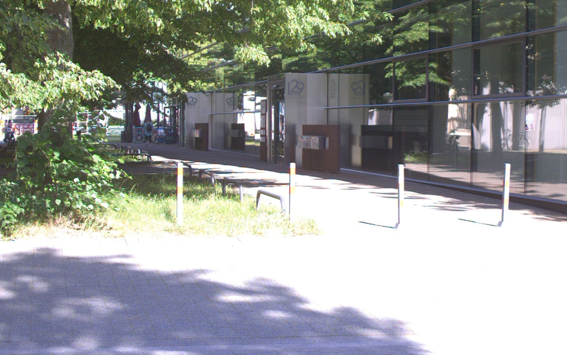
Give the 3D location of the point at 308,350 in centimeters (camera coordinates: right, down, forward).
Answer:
(20, 133, 900)

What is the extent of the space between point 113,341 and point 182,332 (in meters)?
0.59

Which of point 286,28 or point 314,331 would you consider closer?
point 314,331

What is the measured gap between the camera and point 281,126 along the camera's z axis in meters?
35.5

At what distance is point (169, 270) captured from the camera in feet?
40.7

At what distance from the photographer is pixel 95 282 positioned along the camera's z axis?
11558 mm

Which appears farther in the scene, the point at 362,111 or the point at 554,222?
the point at 362,111

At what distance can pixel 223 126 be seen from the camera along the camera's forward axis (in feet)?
183

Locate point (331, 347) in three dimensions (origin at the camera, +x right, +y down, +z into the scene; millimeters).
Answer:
(376, 1316, 9094)

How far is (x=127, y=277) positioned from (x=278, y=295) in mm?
1755

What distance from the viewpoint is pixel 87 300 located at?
416 inches

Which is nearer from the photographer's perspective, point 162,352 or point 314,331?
point 162,352

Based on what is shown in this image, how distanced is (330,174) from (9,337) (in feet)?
65.6

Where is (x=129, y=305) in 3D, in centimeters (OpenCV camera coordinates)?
(-138, 113, 1040)

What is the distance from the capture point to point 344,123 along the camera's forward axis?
110 ft

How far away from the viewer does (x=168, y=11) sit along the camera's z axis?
13.5 m

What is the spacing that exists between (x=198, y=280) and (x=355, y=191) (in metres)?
11.9

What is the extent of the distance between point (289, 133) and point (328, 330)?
2505cm

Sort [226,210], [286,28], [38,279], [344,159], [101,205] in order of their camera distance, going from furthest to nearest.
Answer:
[344,159]
[226,210]
[286,28]
[101,205]
[38,279]

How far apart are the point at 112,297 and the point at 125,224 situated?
4.60 meters

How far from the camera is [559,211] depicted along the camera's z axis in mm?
18708

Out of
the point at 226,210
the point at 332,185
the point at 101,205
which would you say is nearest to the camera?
the point at 101,205

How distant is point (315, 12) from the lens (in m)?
16.7
